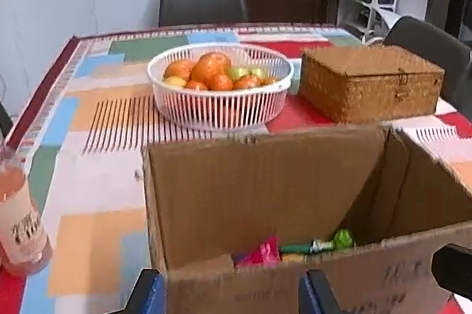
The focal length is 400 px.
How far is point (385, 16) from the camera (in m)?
2.013
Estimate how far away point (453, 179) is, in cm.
28.4
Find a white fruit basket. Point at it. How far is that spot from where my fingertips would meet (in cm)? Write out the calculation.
Where the fingertips would meet: at (230, 283), depth ≈ 13.1 cm
White fruit basket: at (241, 108), depth ≈ 61.7 cm
Forward = object depth - fingertip depth = 61.7 - 13.1 = 48.6 cm
Right of the fingertips ≈ 1.6 cm
Down from the fingertips ≈ -14.5 cm
Total distance = sqrt(forward^2 + right^2 + down^2) = sqrt(48.6^2 + 1.6^2 + (-14.5)^2) = 50.7 cm
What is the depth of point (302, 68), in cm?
72.9
